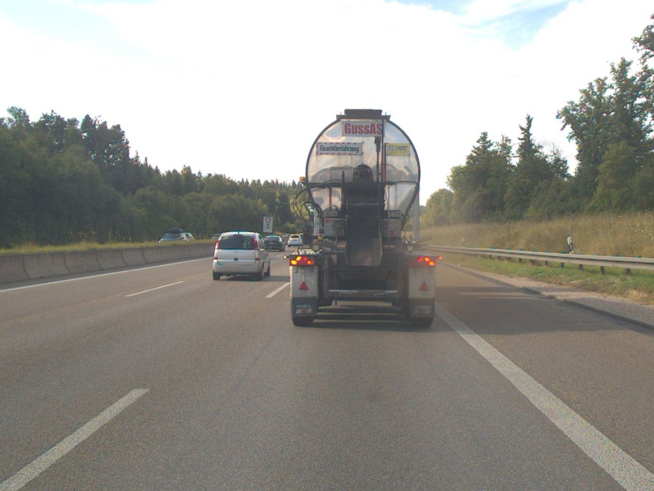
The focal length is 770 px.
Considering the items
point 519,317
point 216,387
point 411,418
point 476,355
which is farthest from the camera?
point 519,317

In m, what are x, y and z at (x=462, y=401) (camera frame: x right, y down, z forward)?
(1.26, 1.38, 7.17)

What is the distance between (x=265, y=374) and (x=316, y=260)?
4156 millimetres

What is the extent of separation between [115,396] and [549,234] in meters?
36.7

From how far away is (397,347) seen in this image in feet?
35.2

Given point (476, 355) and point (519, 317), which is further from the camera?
point (519, 317)

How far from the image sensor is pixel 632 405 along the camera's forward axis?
22.9 feet

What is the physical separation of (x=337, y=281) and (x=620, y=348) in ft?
14.6

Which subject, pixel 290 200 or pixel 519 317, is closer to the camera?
pixel 290 200

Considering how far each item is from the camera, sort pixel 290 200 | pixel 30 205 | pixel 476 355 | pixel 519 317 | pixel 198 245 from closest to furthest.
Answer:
pixel 476 355 → pixel 290 200 → pixel 519 317 → pixel 198 245 → pixel 30 205

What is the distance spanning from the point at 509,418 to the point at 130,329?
7.58 meters

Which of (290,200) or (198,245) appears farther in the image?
(198,245)

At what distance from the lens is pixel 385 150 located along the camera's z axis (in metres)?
13.2

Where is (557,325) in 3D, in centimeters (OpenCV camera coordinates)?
(400, 133, 1330)

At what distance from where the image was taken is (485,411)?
678 centimetres

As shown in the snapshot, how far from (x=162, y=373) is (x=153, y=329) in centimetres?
407

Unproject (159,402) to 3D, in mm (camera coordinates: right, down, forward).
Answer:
(-1518, 1360, 7128)

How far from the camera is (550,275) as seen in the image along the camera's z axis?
26.5m

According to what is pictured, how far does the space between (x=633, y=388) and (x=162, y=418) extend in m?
4.64

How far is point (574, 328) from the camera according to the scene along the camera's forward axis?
12915mm

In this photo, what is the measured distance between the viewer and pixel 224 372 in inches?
339

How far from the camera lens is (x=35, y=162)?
77.0m

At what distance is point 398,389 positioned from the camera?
7750mm
